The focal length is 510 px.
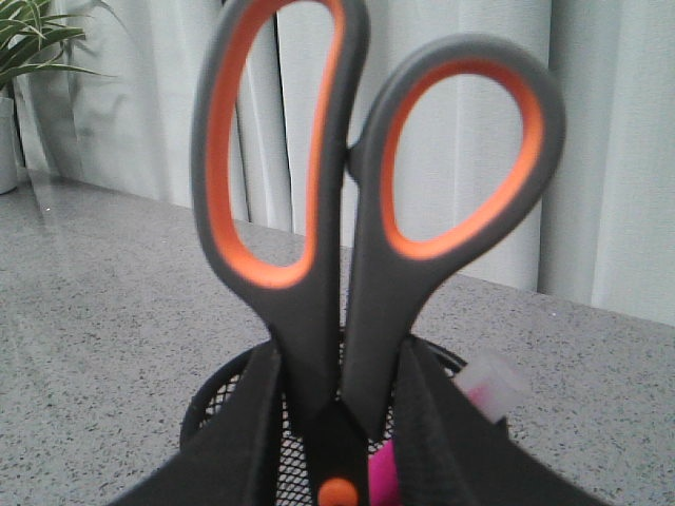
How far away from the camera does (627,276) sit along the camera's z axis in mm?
393

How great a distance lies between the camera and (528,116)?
4.56 inches

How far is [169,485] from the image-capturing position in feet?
0.216

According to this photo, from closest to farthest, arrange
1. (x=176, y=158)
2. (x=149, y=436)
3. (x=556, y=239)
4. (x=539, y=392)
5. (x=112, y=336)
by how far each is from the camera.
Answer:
(x=149, y=436)
(x=539, y=392)
(x=112, y=336)
(x=556, y=239)
(x=176, y=158)

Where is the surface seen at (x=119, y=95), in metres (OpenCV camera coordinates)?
(-0.295, -0.195, 0.693)

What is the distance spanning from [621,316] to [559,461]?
17.8cm

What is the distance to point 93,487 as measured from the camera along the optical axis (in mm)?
243

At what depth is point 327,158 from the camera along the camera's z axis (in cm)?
11.5

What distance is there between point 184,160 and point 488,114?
410 millimetres

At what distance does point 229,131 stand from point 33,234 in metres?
0.583

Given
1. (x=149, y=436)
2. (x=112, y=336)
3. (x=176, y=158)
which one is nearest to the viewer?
(x=149, y=436)

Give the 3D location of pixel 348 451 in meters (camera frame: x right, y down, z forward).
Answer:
(0.002, 0.050, 0.123)

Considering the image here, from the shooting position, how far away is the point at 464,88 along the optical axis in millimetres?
404

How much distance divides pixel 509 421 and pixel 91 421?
0.757 feet

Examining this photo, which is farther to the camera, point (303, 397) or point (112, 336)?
point (112, 336)

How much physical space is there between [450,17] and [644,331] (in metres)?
0.273

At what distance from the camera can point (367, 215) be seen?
0.116 meters

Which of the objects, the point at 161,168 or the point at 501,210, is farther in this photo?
the point at 161,168

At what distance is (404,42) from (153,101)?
350 millimetres

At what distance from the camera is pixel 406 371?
9.8 centimetres

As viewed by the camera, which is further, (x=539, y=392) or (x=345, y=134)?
(x=539, y=392)

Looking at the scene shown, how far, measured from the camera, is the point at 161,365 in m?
0.338

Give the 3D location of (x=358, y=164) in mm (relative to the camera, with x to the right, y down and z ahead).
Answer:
(4, -17, 117)
